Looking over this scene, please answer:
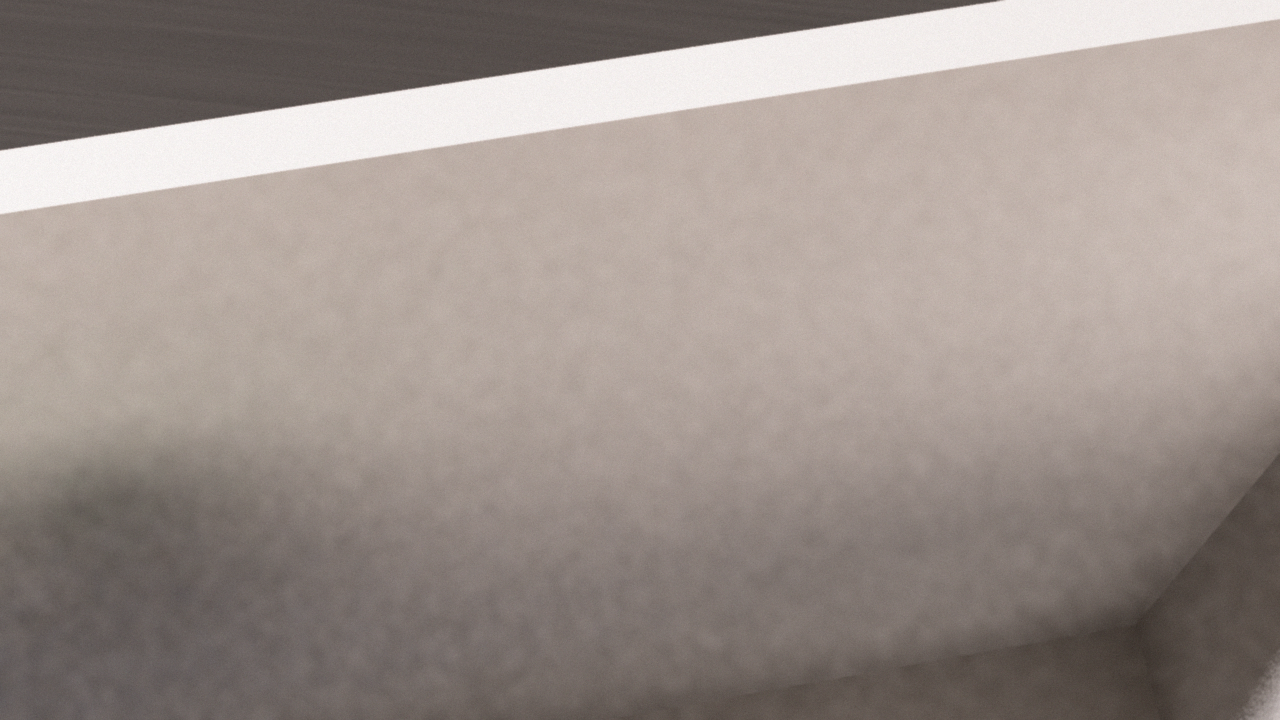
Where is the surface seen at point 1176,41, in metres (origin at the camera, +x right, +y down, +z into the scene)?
(0.047, -0.028, 0.378)

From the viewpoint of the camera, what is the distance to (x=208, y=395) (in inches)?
16.26

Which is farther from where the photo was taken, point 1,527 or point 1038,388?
point 1038,388

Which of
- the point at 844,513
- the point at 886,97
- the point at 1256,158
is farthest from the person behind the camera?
the point at 844,513

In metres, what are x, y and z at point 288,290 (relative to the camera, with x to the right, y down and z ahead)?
(-0.032, -0.006, 0.390)

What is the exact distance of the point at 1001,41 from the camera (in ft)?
1.228

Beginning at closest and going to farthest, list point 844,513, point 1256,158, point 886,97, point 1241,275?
1. point 886,97
2. point 1256,158
3. point 1241,275
4. point 844,513

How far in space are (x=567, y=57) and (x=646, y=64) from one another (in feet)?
0.791

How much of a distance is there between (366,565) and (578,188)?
0.109m

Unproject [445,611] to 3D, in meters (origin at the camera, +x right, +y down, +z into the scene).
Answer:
(-0.023, 0.030, 0.506)

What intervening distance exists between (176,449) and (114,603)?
51 mm

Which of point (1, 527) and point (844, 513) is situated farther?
point (844, 513)

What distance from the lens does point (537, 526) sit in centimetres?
48.0

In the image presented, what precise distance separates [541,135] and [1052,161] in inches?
2.29

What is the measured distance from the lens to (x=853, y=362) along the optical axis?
1.468ft

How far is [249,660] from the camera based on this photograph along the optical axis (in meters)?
0.508

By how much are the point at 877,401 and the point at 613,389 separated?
0.122 ft

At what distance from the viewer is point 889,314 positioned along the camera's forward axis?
435 millimetres

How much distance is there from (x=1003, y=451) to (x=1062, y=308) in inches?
1.94

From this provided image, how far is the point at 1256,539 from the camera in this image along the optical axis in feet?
1.747

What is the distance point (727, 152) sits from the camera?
0.381 meters

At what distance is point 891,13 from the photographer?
0.618 m
